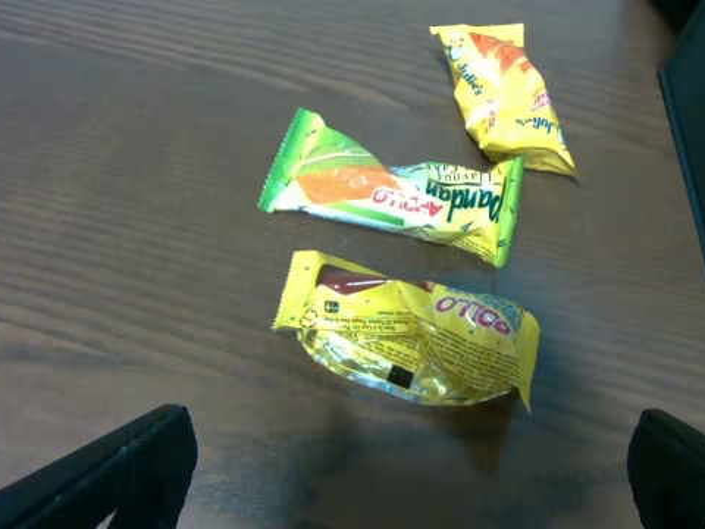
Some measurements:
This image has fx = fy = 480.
The crinkled yellow snack packet at (432, 343) is located 9.0 centimetres from the end effector's fingertips.
